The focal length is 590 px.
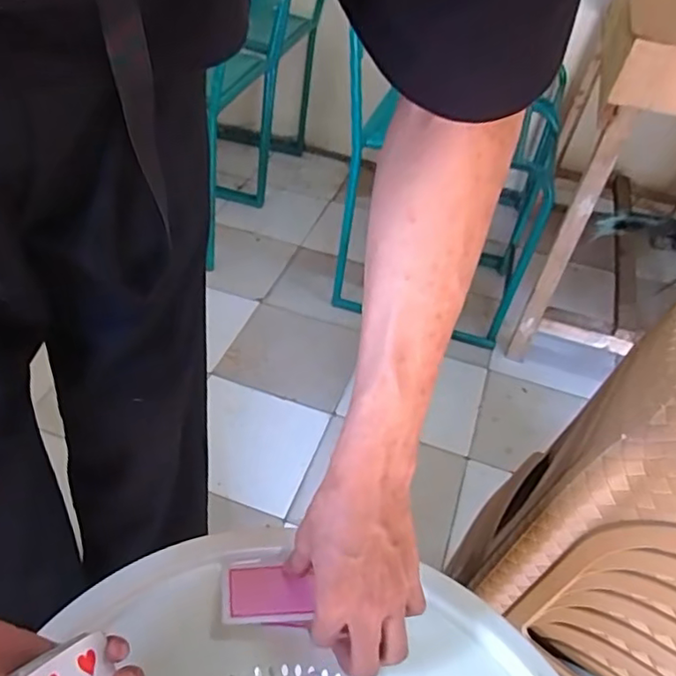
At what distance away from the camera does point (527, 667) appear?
0.424 meters

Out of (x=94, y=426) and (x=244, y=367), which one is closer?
(x=94, y=426)

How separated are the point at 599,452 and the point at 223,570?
0.319 metres

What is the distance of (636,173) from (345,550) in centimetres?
185.0

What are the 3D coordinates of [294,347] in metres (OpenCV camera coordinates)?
(-0.119, 0.034, 1.463)

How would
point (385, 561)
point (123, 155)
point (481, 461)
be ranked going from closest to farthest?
point (385, 561) < point (123, 155) < point (481, 461)

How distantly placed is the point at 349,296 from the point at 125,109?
120.7cm

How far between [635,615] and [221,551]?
36.6 cm

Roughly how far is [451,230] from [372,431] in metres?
0.130

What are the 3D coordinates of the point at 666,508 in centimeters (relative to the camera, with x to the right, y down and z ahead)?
(24.1, 13.2, 45.6)

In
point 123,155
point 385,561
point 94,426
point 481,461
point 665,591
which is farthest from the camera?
point 481,461

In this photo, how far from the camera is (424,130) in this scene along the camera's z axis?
355 mm

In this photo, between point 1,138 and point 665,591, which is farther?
point 665,591

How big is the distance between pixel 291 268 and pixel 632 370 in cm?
123.0

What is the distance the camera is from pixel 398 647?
39.0 centimetres

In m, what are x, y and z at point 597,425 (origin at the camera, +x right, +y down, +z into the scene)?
(0.217, 0.080, 0.524)

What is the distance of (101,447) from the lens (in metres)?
0.601

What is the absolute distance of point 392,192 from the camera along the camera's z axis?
375 mm

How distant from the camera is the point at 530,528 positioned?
0.542 metres

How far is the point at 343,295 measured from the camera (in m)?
1.602

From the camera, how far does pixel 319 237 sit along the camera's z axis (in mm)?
1993

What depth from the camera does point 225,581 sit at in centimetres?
45.1

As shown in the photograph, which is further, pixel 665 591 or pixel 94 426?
pixel 94 426
